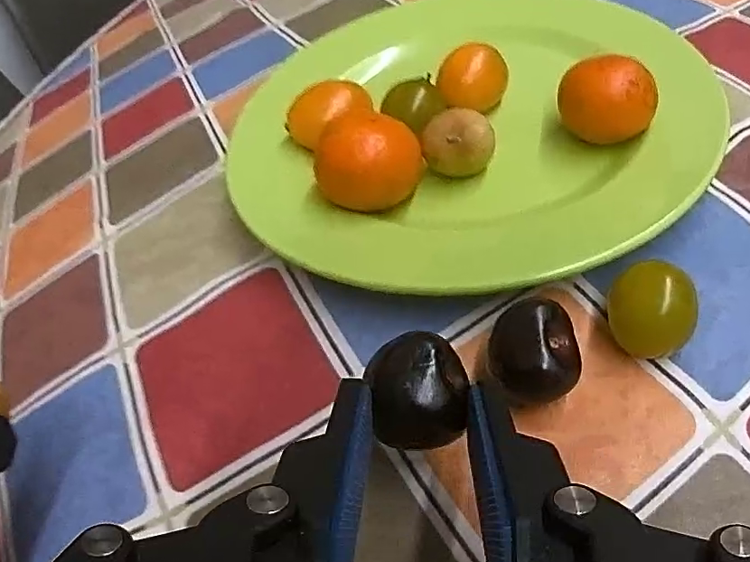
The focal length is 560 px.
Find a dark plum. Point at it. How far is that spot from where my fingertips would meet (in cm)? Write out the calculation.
Where the fingertips would meet: at (423, 398), depth ≈ 12.9 cm
Dark plum: at (416, 403), depth ≈ 11.5 cm
Forward = object depth - fingertip depth = 11.5 - 12.9 = -1.4 cm
Right of the fingertips ≈ -0.2 cm
Down from the fingertips ≈ -0.3 cm
Total distance = √(forward² + right² + down²) = √((-1.4)² + (-0.2)² + (-0.3)²) = 1.4 cm
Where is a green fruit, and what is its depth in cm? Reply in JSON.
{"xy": [650, 309], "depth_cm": 14.5}
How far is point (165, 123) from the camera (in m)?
0.314
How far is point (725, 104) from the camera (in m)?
0.196
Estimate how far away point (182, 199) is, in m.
0.255
